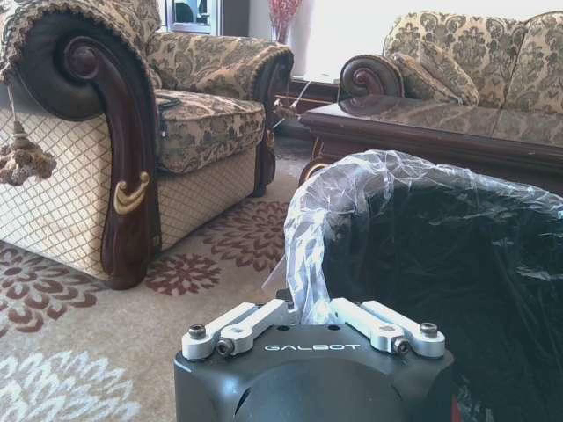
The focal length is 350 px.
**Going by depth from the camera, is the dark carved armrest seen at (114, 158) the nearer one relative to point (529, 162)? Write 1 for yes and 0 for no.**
0

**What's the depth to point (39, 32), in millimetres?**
578

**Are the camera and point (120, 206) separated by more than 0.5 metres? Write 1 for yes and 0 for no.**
1

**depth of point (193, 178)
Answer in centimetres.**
111.2

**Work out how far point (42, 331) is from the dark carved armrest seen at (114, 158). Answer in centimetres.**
42.6

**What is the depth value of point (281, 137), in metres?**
2.899

